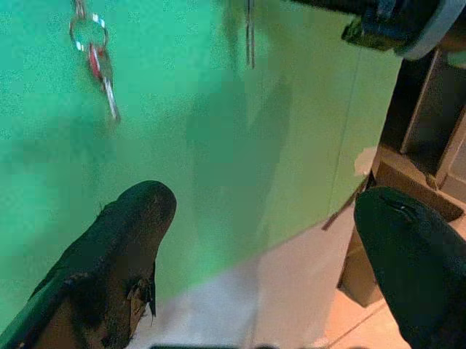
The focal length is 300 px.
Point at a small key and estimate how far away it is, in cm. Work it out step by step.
Position in the image: (99, 58)
Edge pixels: (96, 47), (112, 117)
Apparent span = √((112 - 96)² + (117 - 47)²) = 72 px
Real span ≈ 4.4 cm
Distance = focal length × real span / apparent span = 300 × 4.4 / 72 = 18.3 cm
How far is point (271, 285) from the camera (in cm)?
45.8
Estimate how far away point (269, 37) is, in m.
0.23
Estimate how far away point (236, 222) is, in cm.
33.0
